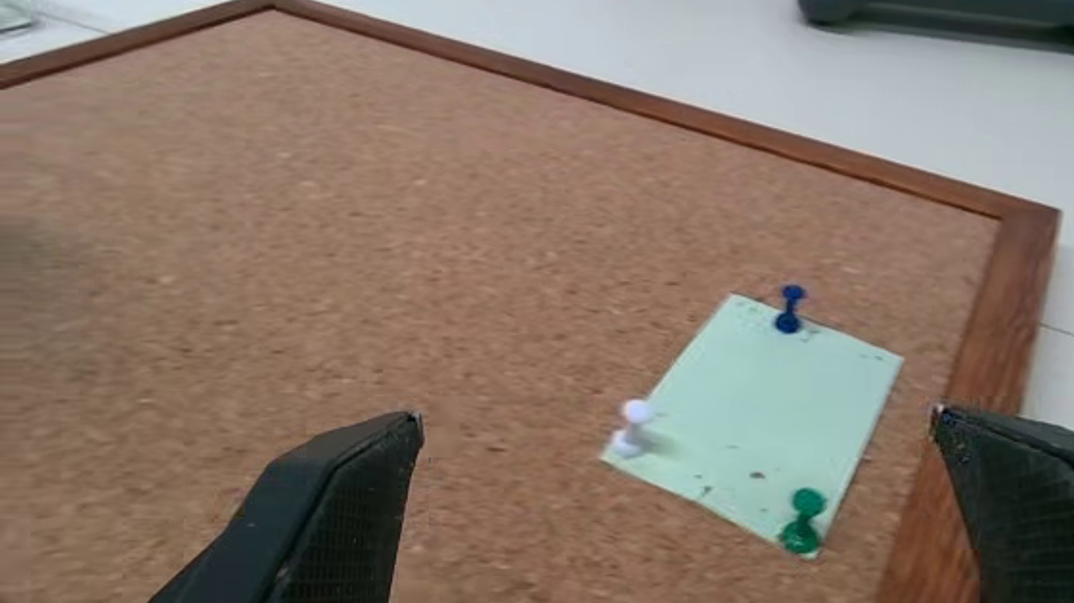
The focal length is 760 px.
How far into the scene is the green note at (759,422), counting from the camera? Tell me briefly.
Looks like 0.178 m.
Quick one: is the green note at (759,422) under 0.09 m wide? (Y/N)
Y
